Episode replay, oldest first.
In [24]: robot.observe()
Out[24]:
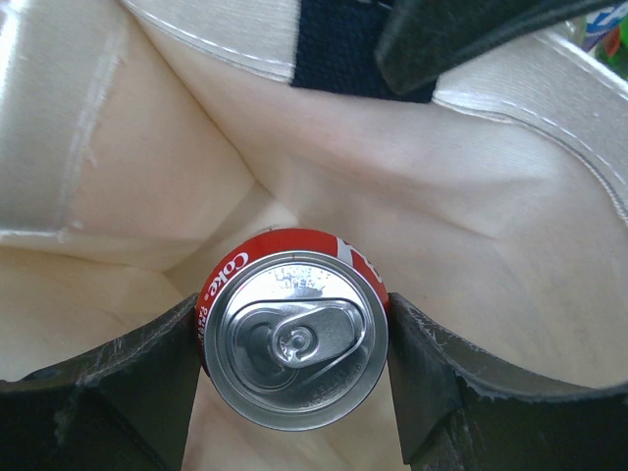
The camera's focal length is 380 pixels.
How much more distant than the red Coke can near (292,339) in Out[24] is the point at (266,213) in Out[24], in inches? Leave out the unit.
8.3
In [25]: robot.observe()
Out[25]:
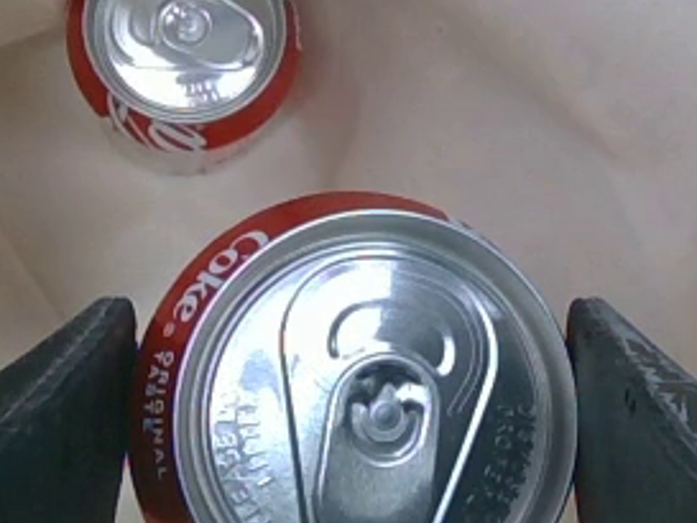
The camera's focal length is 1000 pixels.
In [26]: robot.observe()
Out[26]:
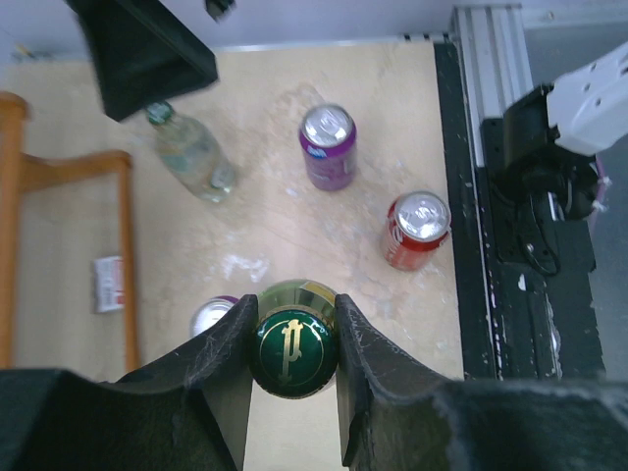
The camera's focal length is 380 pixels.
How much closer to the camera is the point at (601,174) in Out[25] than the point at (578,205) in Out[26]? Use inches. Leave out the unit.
7.9
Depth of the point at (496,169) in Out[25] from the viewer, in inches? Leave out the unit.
11.6
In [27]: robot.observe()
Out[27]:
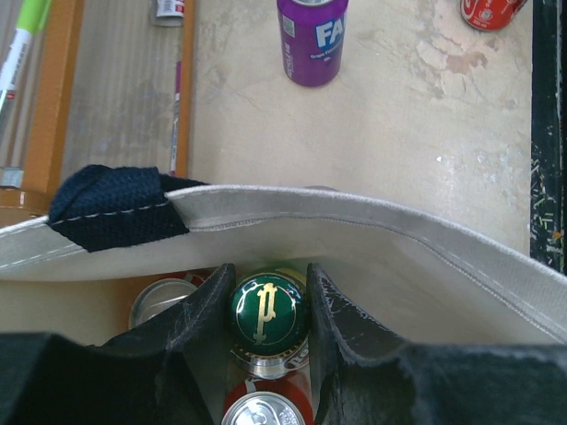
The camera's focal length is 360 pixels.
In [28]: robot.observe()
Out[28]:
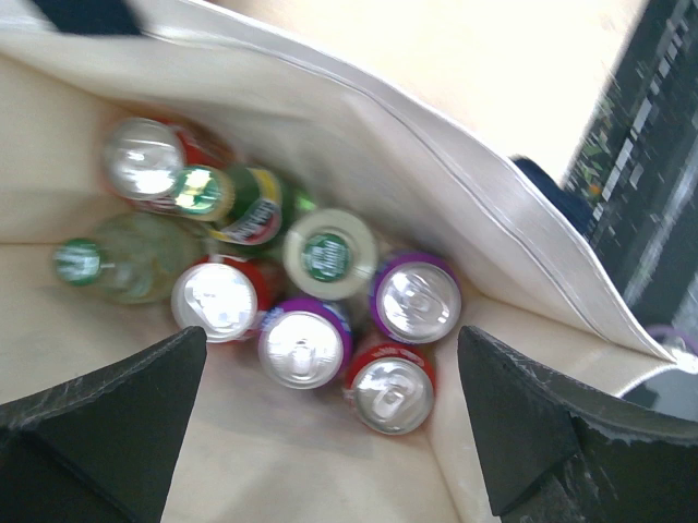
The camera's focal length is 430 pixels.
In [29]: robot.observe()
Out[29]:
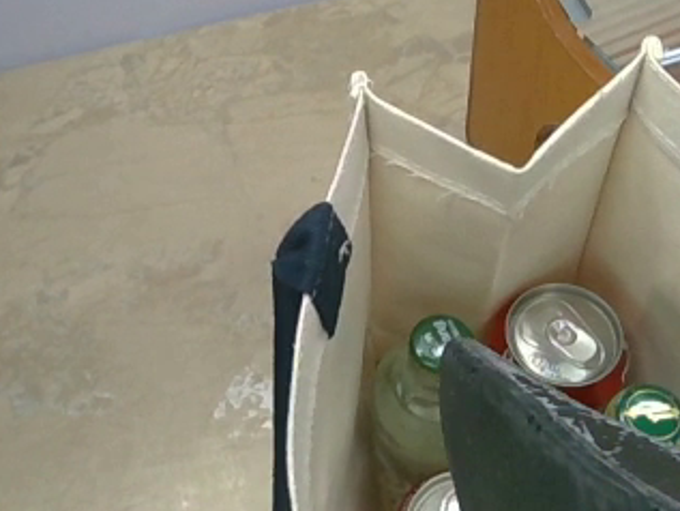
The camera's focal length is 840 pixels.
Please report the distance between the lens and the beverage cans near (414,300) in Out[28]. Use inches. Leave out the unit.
11.3
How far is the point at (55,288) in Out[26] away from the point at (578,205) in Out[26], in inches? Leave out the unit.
26.5
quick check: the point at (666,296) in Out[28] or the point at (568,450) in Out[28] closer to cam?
point at (568,450) in Out[28]
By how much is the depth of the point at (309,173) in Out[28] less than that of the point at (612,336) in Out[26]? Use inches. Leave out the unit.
4.0
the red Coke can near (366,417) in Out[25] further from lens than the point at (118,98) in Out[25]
no
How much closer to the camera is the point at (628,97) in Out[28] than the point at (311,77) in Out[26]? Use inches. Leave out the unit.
7.2
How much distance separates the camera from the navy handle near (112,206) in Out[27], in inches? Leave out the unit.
4.1
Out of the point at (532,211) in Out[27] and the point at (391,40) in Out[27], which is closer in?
point at (532,211) in Out[27]
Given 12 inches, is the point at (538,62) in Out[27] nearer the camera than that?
no
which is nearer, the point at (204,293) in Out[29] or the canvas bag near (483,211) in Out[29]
canvas bag near (483,211) in Out[29]
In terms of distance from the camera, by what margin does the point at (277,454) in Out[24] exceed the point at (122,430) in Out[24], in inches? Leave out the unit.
6.7
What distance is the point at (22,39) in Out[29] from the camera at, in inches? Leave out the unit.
27.1
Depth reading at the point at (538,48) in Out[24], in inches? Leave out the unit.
3.1
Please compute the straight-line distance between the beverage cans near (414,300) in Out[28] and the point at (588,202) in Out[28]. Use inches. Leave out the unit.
9.0
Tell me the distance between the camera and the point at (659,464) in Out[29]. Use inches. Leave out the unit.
3.8
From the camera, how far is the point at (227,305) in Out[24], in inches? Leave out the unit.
4.3
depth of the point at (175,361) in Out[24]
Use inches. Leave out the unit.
4.2
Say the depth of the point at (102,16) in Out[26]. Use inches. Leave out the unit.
6.8
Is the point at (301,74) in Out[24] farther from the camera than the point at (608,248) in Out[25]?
no
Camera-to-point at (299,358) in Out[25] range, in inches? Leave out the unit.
5.2
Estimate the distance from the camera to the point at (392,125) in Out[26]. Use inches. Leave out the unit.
21.3
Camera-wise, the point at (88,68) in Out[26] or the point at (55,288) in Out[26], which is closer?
point at (55,288) in Out[26]
